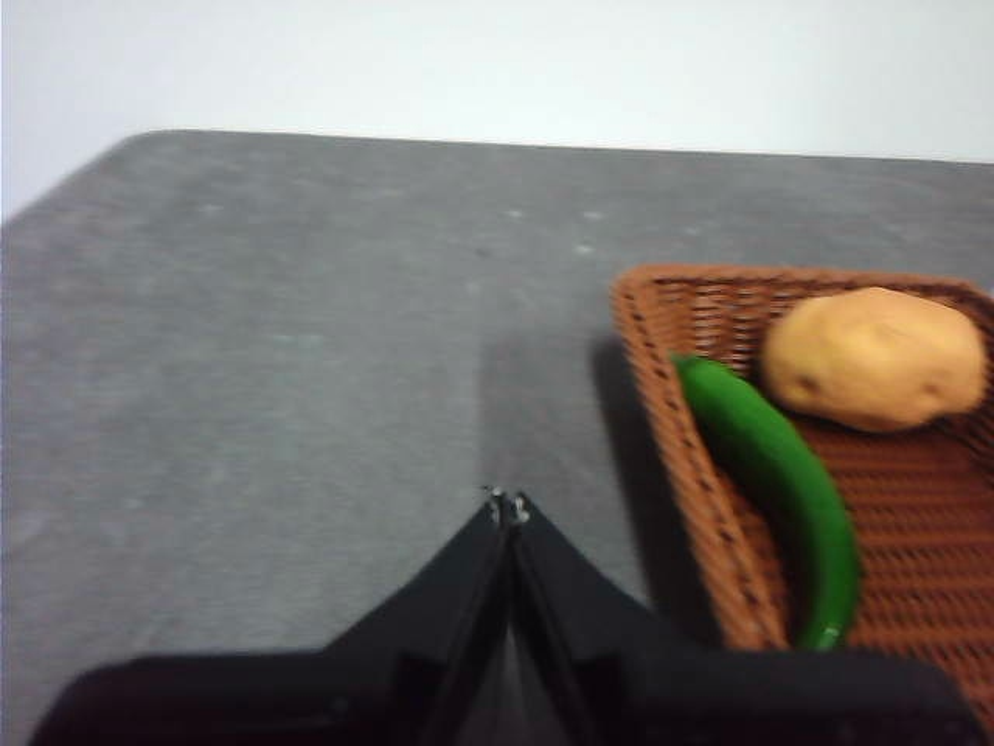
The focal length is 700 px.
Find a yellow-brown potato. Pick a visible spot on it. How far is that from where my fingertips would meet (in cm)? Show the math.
Where the fingertips would meet: at (508, 516), depth ≈ 13.3 cm
Yellow-brown potato: at (872, 358), depth ≈ 30.0 cm
Forward = object depth − fingertip depth = 30.0 − 13.3 = 16.7 cm
Right of the fingertips ≈ 15.4 cm
Down from the fingertips ≈ -3.4 cm
Distance = √(forward² + right² + down²) = √(16.7² + 15.4² + (-3.4)²) = 23.0 cm
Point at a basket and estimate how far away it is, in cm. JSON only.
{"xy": [917, 488], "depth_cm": 30.4}
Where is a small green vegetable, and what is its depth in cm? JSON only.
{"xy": [754, 442], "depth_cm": 28.3}
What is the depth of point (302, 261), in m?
0.477
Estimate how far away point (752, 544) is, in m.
0.271
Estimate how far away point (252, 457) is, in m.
0.312
